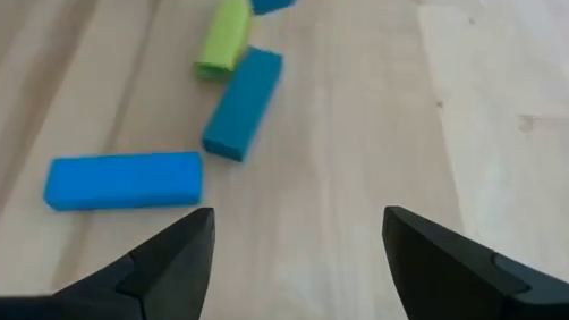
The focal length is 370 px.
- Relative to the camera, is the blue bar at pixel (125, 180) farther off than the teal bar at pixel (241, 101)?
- No.
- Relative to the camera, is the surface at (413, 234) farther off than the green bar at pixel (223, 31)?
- No.
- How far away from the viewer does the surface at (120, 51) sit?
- 24.1 centimetres.
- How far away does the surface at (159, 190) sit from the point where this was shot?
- 17.5 centimetres.
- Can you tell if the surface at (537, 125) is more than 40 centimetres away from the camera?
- No.
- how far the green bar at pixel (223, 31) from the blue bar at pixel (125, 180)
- 11.7 centimetres.
